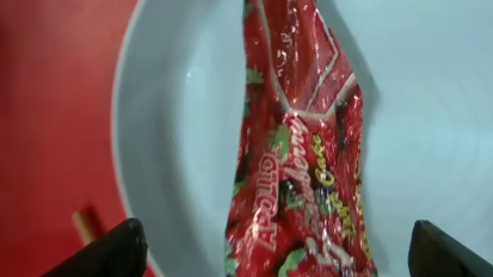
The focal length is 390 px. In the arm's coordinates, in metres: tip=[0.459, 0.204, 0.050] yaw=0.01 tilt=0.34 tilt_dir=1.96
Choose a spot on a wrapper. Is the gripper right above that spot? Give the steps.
Wrapper: pixel (297, 253)
Where the gripper would land: (292, 184)
Offset right in the image ≈ 0.002 m
Offset up in the image ≈ -0.025 m
Image right, in the arm's axes = (cos(yaw), sin(yaw)) = (cos(0.01), sin(0.01)) = (1.000, 0.010)
Image up, in the arm's axes = (-sin(yaw), cos(yaw)) = (-0.010, 1.000)
Move = offset right · image right + offset up · image up = 0.002 · (1.000, 0.010) + (-0.025) · (-0.010, 1.000) = (0.002, -0.025) m
New position = tip + move = (0.459, 0.204) + (0.002, -0.025) = (0.461, 0.179) m
Length of the move = √(0.002² + (-0.025)²) = 0.025 m
Lined up (within 0.02 m)? 0.025 ≥ 0.02, so no
